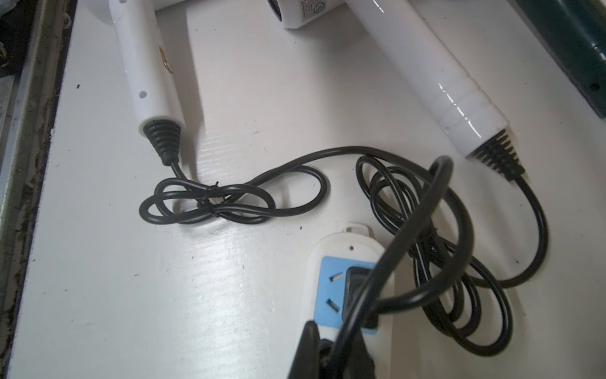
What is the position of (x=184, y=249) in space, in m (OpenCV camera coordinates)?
(-0.083, 0.039, 0.194)

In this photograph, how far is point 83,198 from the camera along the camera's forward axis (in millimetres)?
221

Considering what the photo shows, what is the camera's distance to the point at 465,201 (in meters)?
0.17

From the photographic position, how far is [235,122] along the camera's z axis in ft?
0.71

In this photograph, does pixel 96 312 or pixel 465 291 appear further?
pixel 96 312

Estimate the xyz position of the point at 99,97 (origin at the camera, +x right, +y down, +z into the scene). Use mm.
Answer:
(-182, -76, 251)

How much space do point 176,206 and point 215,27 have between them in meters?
0.16

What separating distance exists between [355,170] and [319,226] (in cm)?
4.4

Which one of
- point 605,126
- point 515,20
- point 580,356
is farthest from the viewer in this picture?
point 515,20

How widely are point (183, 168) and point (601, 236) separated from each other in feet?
0.95

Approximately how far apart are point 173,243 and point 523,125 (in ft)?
0.87

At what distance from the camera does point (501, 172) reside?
0.521 ft

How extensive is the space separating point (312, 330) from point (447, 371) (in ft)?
0.36

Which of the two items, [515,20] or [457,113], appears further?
[515,20]

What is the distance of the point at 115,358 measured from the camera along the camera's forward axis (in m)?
0.18

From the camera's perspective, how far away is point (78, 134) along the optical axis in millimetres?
242

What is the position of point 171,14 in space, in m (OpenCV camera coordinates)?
(-0.127, -0.159, 0.267)

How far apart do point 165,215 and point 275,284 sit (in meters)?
0.09

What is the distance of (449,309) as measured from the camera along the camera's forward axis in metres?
0.15

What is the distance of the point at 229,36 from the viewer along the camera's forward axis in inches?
9.69

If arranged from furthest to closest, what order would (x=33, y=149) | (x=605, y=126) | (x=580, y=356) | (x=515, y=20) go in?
1. (x=33, y=149)
2. (x=515, y=20)
3. (x=605, y=126)
4. (x=580, y=356)

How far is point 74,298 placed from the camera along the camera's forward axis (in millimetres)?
198

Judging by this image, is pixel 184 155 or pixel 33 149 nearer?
pixel 184 155
